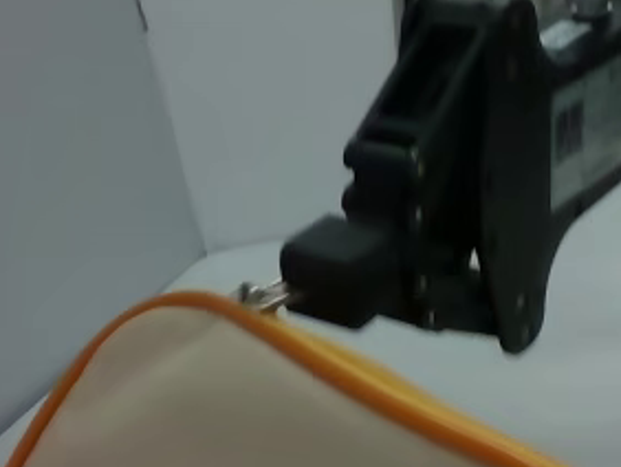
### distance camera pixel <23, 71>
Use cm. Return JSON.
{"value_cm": 79.6}

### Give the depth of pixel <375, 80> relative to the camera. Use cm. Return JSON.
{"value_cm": 91.5}

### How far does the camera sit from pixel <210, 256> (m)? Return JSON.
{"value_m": 0.969}

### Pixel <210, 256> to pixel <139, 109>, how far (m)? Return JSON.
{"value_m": 0.121}

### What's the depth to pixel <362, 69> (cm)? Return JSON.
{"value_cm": 91.5}

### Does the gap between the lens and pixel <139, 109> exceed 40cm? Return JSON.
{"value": true}

